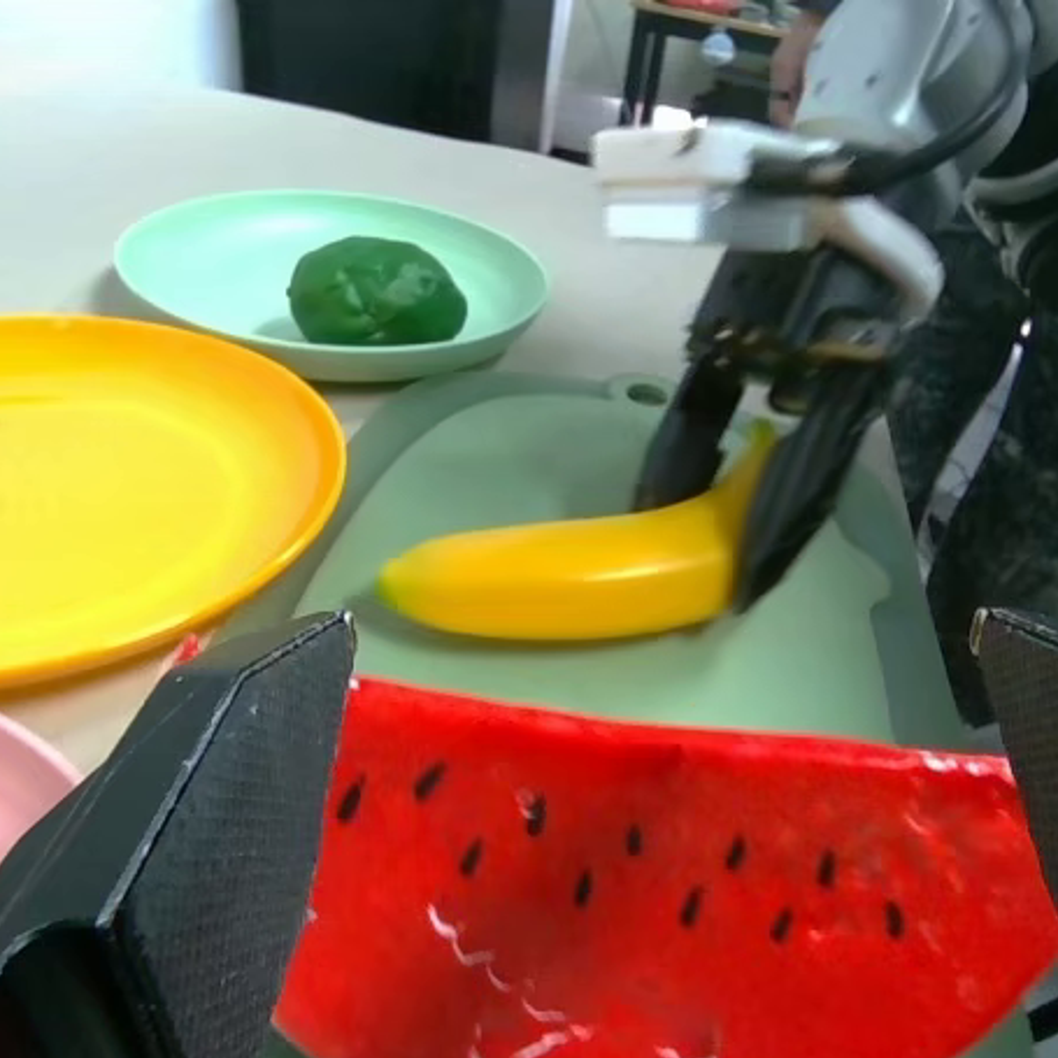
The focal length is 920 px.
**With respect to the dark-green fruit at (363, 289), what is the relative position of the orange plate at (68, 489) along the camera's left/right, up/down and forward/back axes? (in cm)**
left 7.6, down 8.7, back 7.8

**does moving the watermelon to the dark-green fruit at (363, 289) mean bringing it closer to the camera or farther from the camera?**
farther

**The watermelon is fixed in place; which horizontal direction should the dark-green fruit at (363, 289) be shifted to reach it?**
right

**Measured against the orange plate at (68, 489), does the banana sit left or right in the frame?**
right

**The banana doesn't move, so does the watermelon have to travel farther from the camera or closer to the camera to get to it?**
farther

